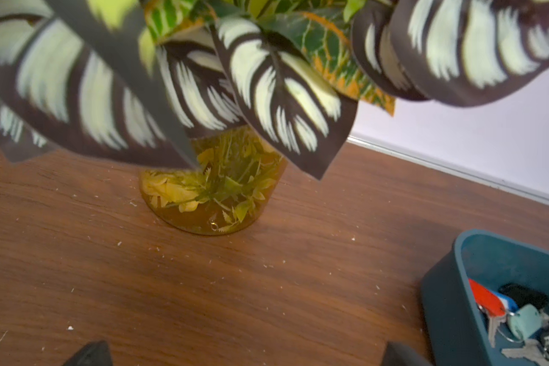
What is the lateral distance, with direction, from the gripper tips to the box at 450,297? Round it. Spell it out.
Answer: eighteen centimetres to the right
